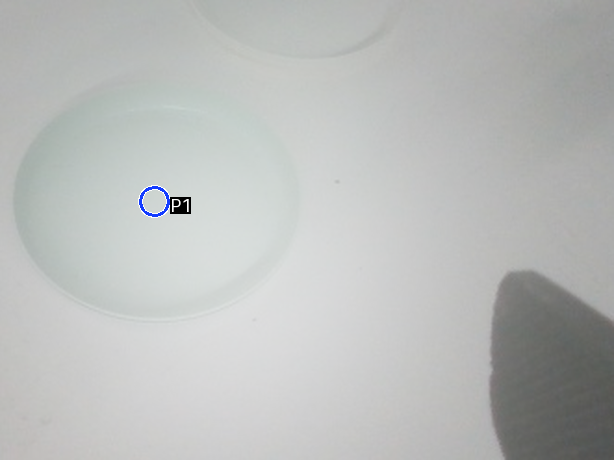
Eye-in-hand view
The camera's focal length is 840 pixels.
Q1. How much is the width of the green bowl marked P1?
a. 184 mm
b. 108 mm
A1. a

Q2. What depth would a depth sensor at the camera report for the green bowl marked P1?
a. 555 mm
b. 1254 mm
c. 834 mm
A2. a

